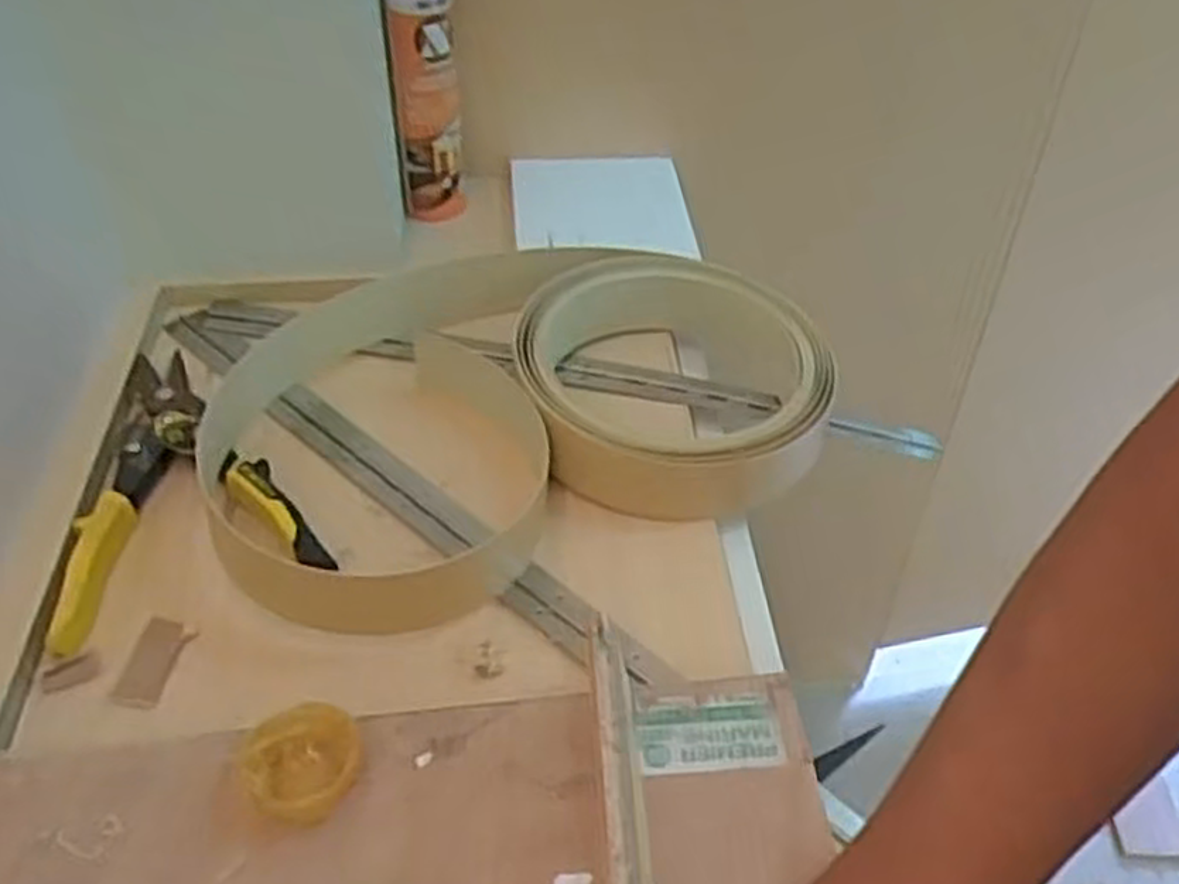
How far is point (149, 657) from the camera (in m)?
0.543
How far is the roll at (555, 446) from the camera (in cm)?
69.6
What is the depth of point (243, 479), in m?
0.614
